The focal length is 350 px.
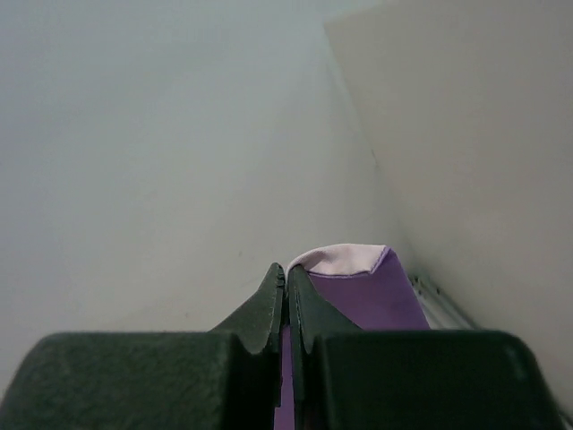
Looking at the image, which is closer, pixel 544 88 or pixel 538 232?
pixel 544 88

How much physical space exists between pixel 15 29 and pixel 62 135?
0.502 ft

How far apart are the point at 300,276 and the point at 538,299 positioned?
0.45 metres

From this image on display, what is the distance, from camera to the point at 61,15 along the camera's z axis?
1.645 ft

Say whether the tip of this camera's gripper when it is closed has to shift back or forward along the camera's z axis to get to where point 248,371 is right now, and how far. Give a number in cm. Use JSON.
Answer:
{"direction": "back", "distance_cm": 10.3}

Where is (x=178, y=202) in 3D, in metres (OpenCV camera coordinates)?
(-0.209, -0.027, 0.656)

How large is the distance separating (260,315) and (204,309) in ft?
2.35

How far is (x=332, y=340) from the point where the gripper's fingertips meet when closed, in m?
0.12

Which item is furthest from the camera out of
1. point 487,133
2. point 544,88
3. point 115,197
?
point 115,197

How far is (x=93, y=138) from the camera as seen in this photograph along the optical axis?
58.0 centimetres

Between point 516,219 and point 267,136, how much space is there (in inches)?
16.37

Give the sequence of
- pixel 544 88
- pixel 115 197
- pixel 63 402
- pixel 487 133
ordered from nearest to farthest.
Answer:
pixel 63 402, pixel 544 88, pixel 487 133, pixel 115 197

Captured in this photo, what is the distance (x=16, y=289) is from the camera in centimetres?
65.4

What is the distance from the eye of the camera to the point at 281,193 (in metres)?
0.69

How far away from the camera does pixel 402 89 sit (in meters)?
0.48

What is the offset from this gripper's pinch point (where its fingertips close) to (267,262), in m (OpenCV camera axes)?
(-0.048, 0.071, 0.599)

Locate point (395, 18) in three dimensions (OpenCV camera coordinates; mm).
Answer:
(122, -233, 408)

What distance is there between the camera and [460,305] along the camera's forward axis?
693 millimetres

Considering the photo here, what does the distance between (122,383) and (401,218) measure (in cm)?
76.4

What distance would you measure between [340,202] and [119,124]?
1.420 feet

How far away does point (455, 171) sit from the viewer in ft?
1.52

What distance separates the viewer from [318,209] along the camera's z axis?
2.376 feet

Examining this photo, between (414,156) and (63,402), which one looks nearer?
(63,402)

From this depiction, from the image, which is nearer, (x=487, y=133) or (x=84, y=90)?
(x=487, y=133)

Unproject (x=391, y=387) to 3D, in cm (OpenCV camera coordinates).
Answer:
(0.9, 1.5, 3.1)

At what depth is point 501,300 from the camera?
0.52 m

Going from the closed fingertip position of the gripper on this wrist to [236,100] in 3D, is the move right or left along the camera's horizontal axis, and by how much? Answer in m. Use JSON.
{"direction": "left", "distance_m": 0.091}
